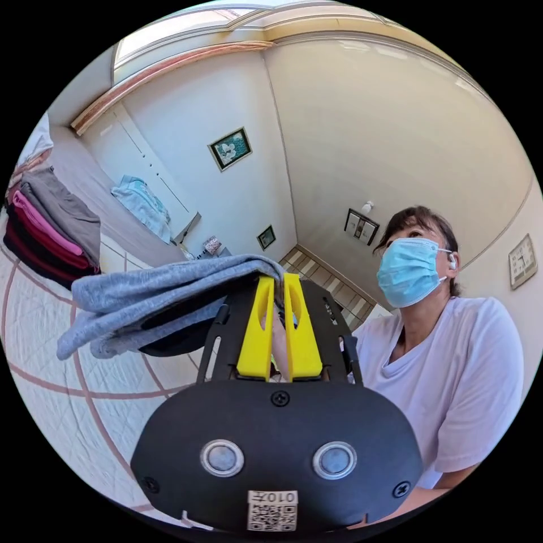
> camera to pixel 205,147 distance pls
148.2cm.
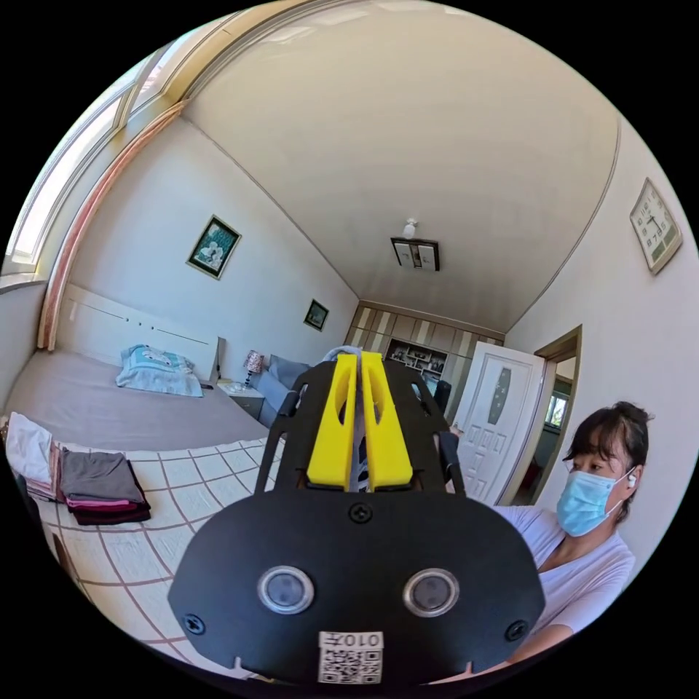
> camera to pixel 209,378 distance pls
197.0cm.
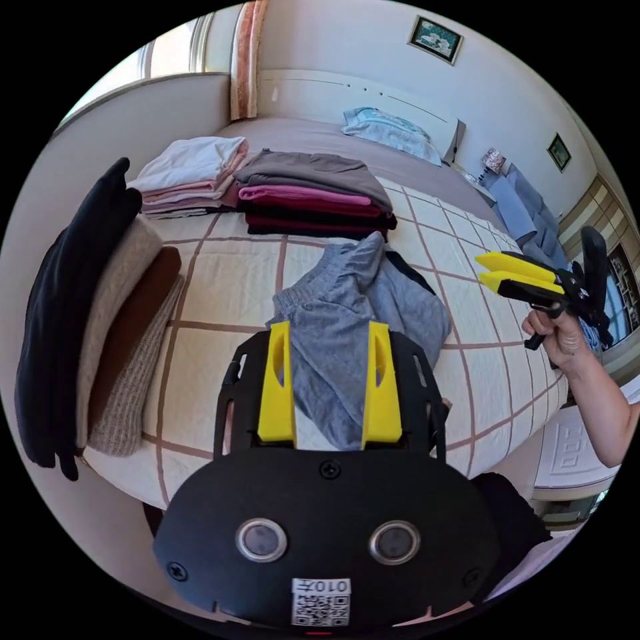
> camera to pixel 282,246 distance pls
29.9cm.
